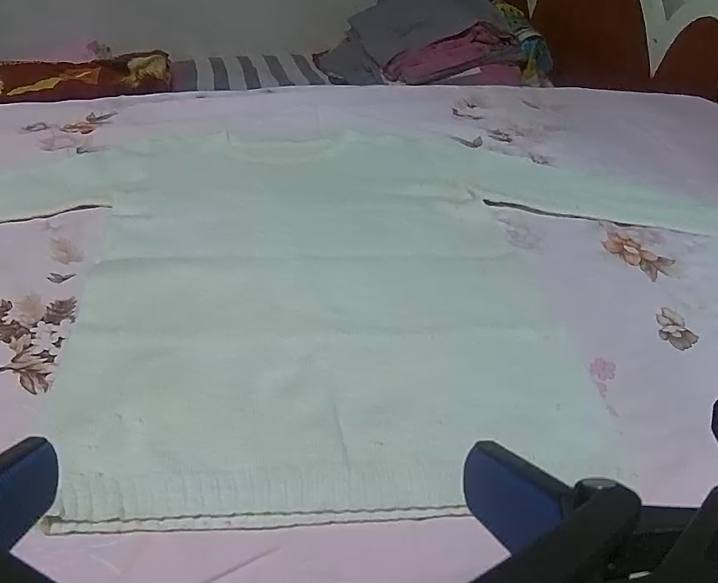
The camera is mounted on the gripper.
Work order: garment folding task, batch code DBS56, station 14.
Find the distance between the cream knit sweater seen at (304, 315) and the camera. No need to be exact. Use a full sentence. The camera sees the cream knit sweater seen at (304, 315) at a depth of 46 cm.
Measured from the camera, is the point at (223, 96) farther than the point at (137, 206)? Yes or no? Yes
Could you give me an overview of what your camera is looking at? A pale, long-sleeved knit top is spread flat on a pink sheet with a flower pattern. Dark blue and black gripper parts show at the lower edges of the view. Behind the top, a stack of folded fabric and some striped and patterned cloth sit along the far edge.
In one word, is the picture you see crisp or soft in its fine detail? Soft
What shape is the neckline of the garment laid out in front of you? Rounded, a shallow curve
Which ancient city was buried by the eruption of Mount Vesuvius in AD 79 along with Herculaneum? The ancient Roman city of Pompeii was buried in that eruption.
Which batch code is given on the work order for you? DBS56
I want the one farther from the camera, the point at (51, 299) or the point at (568, 112). Use a full sentence. Checking the point at (51, 299) against the point at (568, 112), the farther from the camera turns out to be the point at (568, 112).
